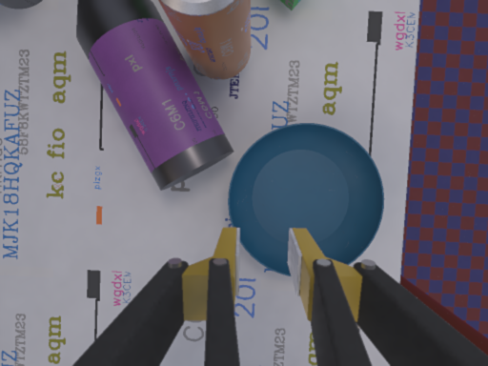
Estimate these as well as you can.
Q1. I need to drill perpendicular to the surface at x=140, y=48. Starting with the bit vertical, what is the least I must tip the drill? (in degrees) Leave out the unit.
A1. 19

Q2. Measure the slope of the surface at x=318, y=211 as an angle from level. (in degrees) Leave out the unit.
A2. 0

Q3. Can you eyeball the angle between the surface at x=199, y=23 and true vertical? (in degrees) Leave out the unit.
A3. 0

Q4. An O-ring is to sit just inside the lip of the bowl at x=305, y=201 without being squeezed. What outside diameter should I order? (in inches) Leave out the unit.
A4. 5

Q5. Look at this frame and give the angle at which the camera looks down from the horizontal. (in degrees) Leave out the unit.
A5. 87

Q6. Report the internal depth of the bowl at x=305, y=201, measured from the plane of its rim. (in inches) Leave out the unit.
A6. 1

